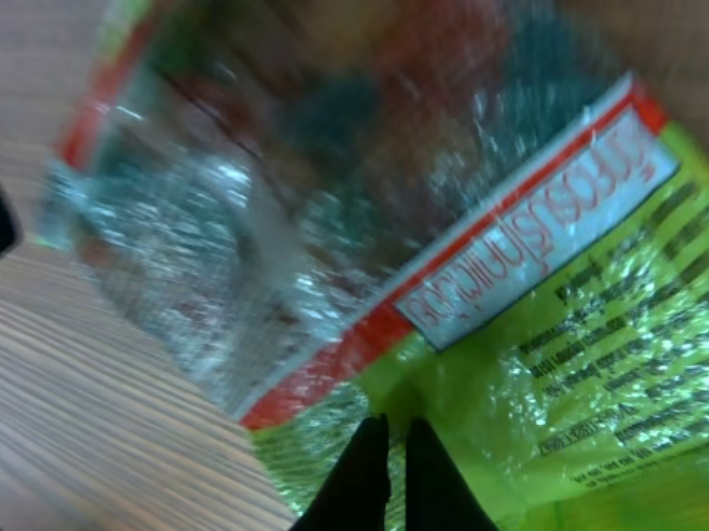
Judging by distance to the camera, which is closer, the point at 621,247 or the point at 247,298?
the point at 621,247

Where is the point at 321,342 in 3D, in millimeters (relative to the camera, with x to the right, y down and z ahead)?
(-7, 18, 110)

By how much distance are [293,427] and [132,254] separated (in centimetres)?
7.2

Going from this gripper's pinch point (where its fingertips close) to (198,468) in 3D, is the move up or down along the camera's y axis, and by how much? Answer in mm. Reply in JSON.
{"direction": "down", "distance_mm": 47}

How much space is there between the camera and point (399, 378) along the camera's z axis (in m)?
0.099

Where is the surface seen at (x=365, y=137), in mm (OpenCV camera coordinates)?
(2, -27, 100)

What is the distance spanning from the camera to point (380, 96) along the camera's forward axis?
0.096 metres

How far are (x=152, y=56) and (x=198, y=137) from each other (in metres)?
0.023

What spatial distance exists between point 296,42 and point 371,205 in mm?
38

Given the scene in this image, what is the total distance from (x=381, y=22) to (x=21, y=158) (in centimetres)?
15.2

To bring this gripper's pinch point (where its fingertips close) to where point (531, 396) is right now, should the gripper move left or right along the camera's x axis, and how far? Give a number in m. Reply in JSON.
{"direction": "right", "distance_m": 0.025}

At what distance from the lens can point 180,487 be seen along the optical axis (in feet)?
0.696

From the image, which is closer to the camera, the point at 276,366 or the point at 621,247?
the point at 621,247

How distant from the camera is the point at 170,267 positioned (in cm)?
13.7

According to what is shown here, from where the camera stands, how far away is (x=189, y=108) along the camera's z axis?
119 mm

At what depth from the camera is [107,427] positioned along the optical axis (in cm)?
22.4

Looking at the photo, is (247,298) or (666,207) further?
(247,298)

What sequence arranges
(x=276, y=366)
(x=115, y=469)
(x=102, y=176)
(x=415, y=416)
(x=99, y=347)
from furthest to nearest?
(x=115, y=469), (x=99, y=347), (x=102, y=176), (x=276, y=366), (x=415, y=416)

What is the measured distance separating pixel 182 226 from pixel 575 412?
0.340 feet

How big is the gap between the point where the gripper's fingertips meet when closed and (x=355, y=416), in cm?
1.6

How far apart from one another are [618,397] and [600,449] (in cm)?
1.1

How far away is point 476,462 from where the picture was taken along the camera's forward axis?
3.73 inches

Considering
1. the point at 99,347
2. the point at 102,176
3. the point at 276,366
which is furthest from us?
the point at 99,347

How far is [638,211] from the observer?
0.072 meters

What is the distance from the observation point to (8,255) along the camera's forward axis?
211 millimetres

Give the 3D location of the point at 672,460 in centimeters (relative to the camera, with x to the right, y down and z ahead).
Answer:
(5.7, 3.5, 8.0)

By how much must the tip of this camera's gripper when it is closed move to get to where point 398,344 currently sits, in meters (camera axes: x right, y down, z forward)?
(0.001, -0.019, 0.003)
